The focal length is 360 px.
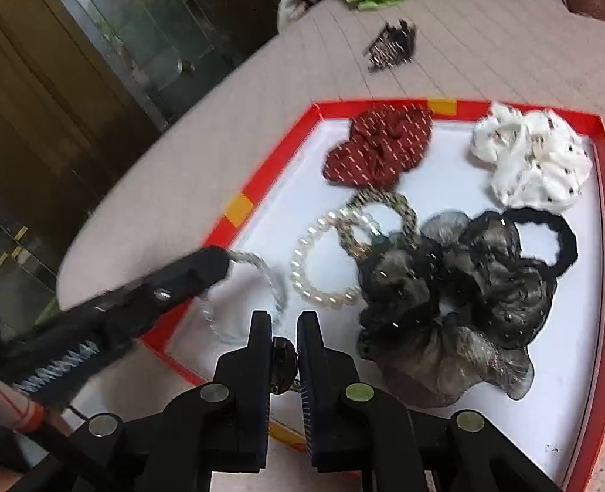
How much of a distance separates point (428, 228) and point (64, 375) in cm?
16.0

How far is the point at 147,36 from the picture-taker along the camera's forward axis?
0.746m

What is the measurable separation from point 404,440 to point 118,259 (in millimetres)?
376

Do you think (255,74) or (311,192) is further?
(255,74)

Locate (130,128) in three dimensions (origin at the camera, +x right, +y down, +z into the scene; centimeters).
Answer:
(-43.3, -29.6, 80.3)

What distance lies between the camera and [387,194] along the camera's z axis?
236 millimetres

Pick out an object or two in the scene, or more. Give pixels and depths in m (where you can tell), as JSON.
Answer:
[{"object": "red-rimmed white tray", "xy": [602, 351]}, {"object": "chain", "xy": [283, 360]}, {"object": "glass-panelled wooden door", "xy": [10, 17]}, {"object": "pale grey-green bead bracelet", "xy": [252, 292]}, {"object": "black hair tie", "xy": [563, 237]}, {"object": "dark sheer scrunchie", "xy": [472, 292], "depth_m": 0.140}]

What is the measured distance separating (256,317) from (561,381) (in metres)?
0.147

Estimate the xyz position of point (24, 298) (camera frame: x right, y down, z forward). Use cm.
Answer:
(-71.2, 14.6, 72.3)

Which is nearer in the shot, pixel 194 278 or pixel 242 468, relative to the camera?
pixel 242 468

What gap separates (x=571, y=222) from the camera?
0.176 metres

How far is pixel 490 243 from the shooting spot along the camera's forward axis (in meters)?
0.143

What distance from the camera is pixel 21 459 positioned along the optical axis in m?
0.097

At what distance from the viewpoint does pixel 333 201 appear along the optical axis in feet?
0.874

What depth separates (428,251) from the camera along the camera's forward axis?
0.156 meters

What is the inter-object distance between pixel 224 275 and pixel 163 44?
2.879 feet

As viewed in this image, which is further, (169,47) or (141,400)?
(169,47)

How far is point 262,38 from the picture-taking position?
3.194 feet
